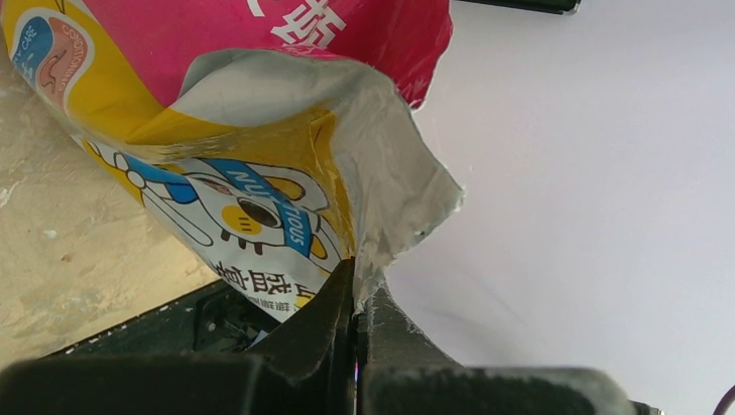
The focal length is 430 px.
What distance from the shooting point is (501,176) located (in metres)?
0.702

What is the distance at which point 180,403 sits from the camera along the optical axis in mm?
31

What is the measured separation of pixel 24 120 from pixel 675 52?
28.41 inches

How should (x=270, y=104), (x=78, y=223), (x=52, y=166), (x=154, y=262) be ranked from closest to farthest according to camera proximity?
(x=270, y=104) → (x=52, y=166) → (x=78, y=223) → (x=154, y=262)

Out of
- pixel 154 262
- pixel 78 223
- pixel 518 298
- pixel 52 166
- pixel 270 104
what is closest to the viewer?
pixel 270 104

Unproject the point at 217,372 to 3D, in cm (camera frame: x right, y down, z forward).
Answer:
(-1.1, 1.2, 3.3)

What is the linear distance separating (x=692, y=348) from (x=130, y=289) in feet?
2.466

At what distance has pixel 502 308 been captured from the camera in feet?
2.446

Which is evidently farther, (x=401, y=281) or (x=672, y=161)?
(x=401, y=281)

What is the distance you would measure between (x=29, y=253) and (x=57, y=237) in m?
0.019

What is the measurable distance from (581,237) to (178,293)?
57.5 cm

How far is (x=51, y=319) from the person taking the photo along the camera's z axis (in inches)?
13.29

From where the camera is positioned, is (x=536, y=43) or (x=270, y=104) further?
(x=536, y=43)

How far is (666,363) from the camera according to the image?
65.0 centimetres

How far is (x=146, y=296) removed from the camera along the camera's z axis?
16.40 inches

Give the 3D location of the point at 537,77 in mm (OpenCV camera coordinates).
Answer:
(263, -201, 651)

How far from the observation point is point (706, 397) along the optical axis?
0.633 metres

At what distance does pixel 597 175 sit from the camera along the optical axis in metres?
0.643

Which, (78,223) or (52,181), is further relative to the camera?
(78,223)

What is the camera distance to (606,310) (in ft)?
2.210

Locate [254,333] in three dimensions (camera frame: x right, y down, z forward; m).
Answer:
(-0.144, 0.162, 0.563)

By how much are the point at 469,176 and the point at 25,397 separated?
0.722 metres

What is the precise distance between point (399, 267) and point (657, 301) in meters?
0.420
